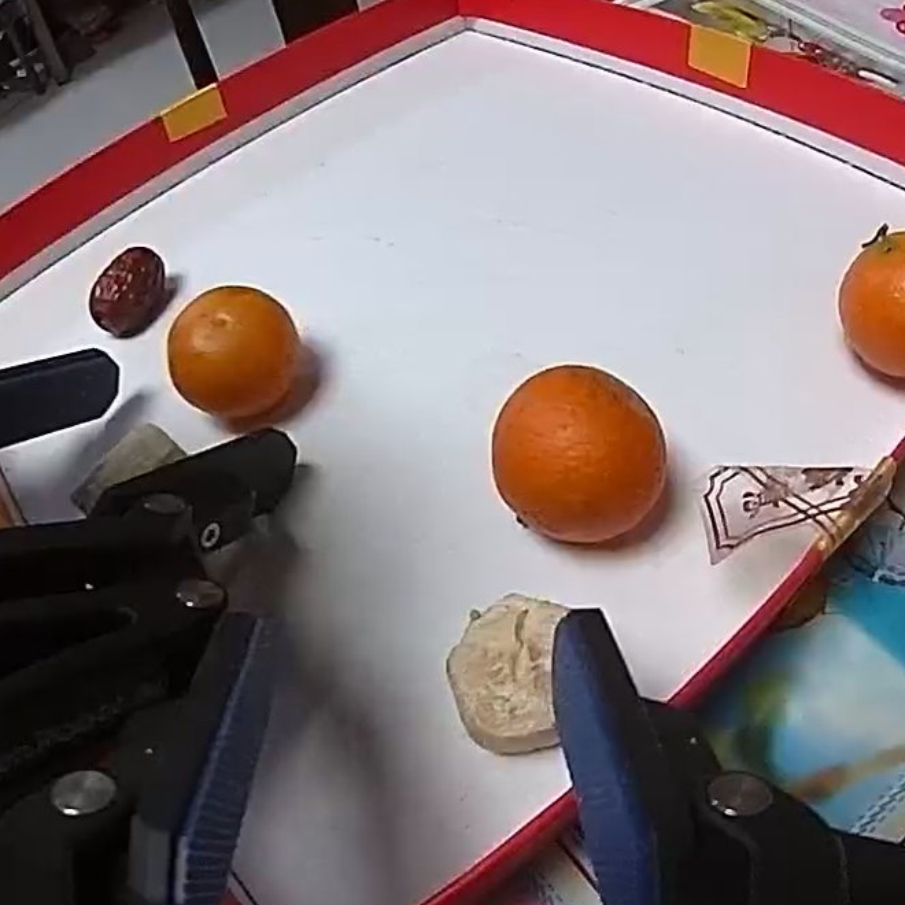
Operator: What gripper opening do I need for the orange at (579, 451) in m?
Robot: 0.032
